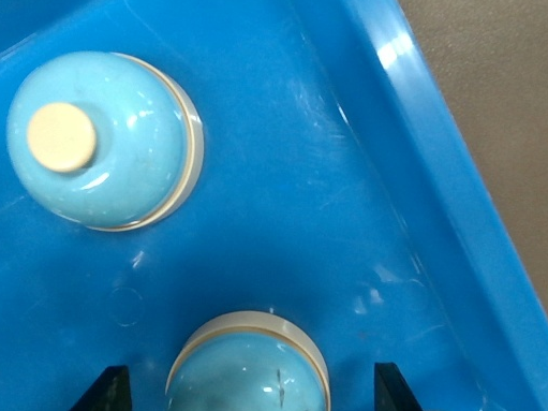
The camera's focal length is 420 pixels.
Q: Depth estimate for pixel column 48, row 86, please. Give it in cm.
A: I'd say 13.1 centimetres.
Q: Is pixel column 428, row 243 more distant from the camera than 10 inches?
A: no
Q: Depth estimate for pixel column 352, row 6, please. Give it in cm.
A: About 12.8 centimetres from the camera.
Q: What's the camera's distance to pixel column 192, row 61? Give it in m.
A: That's 0.161 metres.
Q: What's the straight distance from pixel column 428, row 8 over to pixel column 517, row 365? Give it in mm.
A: I get 131 millimetres.
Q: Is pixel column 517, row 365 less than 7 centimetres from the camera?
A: no
